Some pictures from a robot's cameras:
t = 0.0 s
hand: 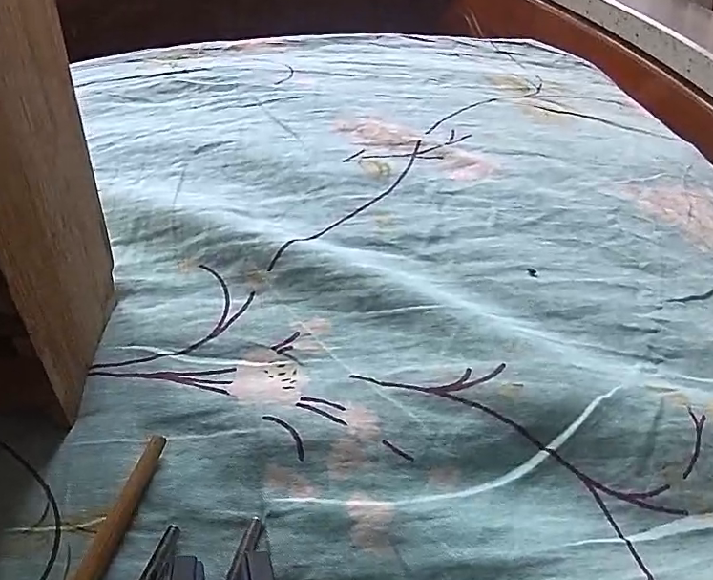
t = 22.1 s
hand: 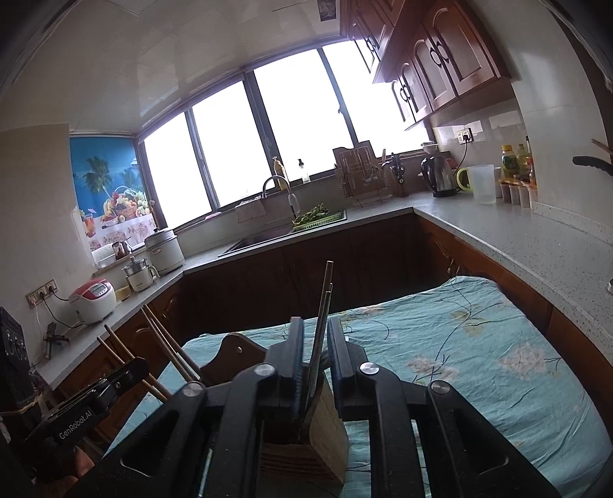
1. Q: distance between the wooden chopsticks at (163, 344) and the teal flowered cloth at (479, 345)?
roughly 0.395 m
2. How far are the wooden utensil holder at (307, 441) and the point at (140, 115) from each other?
roughly 2.326 m
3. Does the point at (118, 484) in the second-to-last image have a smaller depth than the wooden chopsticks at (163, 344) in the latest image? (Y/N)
Y
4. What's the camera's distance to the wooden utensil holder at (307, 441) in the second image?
roughly 0.121 m
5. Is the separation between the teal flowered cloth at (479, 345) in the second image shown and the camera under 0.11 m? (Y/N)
N
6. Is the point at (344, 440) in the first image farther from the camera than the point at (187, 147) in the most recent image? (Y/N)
N
